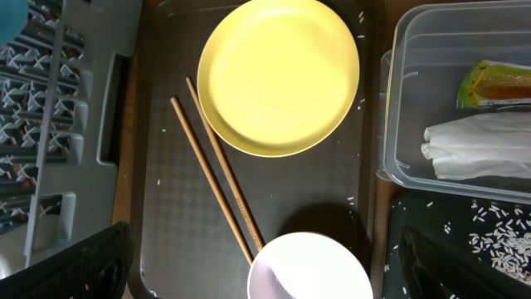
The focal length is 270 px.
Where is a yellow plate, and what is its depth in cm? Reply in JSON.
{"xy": [279, 71], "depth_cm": 31.8}
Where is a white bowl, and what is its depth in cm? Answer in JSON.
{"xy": [304, 268], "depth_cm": 29.9}
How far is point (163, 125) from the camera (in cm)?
35.6
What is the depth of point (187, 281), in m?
0.34
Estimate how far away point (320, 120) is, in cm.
30.1
